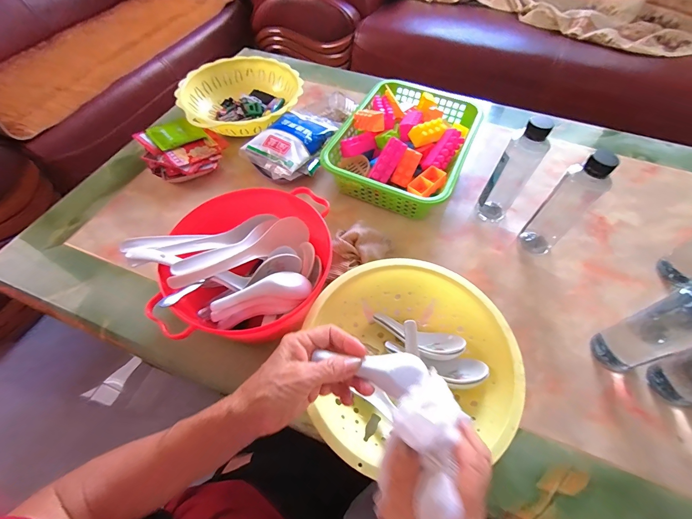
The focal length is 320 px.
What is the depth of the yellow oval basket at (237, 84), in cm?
68.5
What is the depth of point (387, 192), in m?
0.552
